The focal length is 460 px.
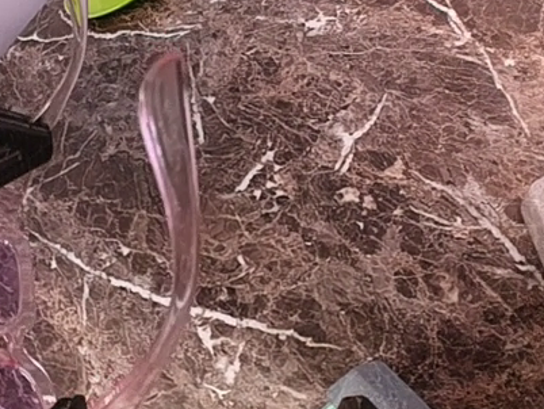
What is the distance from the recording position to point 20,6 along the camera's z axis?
1.784 feet

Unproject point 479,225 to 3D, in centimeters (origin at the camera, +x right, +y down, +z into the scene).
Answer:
(13.0, 1.4, 27.0)

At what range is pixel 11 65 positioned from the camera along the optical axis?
495mm

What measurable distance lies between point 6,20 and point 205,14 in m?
0.331

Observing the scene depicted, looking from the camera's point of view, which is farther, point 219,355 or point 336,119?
point 336,119

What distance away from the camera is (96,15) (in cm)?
44.8

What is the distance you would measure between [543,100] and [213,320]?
27.4cm

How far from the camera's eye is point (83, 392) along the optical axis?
0.297m

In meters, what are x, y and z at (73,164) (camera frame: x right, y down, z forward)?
(-0.177, -0.035, 0.388)

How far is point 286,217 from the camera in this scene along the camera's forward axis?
31.0cm

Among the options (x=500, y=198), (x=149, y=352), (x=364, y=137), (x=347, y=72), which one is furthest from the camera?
(x=347, y=72)

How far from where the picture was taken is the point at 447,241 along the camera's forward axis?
0.273m

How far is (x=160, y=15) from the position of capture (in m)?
0.437

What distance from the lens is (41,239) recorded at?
1.199ft

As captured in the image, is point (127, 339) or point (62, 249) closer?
point (127, 339)

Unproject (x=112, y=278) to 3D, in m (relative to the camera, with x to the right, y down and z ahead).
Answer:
(-0.118, 0.056, 0.329)

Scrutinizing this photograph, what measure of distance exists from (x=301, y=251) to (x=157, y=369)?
123 millimetres

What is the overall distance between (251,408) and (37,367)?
0.579 feet

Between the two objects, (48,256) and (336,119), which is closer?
(336,119)

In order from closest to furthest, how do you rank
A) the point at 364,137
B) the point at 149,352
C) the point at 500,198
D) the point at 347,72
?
the point at 500,198, the point at 149,352, the point at 364,137, the point at 347,72

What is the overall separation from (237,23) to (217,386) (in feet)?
0.999

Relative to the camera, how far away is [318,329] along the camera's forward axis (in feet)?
0.899

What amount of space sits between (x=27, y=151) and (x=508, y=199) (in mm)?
275
